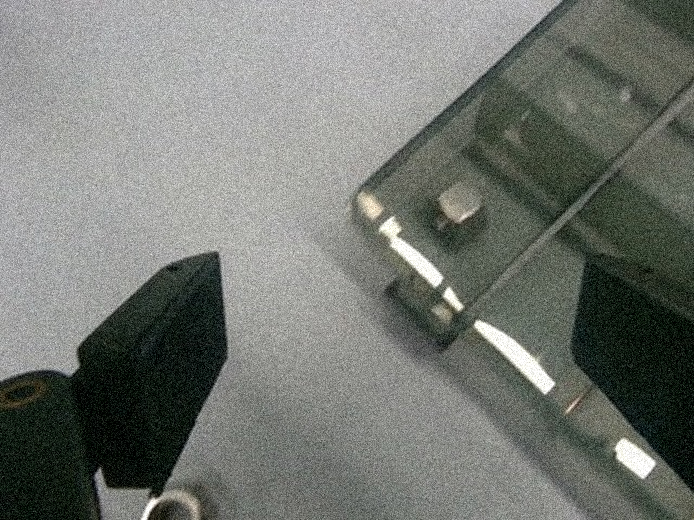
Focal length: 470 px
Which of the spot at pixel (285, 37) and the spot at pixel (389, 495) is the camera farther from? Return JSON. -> {"result": "spot at pixel (285, 37)"}
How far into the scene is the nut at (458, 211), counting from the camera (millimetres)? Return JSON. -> {"result_mm": 160}
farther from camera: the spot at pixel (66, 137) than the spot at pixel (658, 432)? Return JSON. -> {"result": true}
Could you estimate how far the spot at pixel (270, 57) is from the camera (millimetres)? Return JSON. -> {"result_mm": 206}
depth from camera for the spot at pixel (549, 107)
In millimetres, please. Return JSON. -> {"result_mm": 188}
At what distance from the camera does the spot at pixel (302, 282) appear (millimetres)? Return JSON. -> {"result_mm": 179}
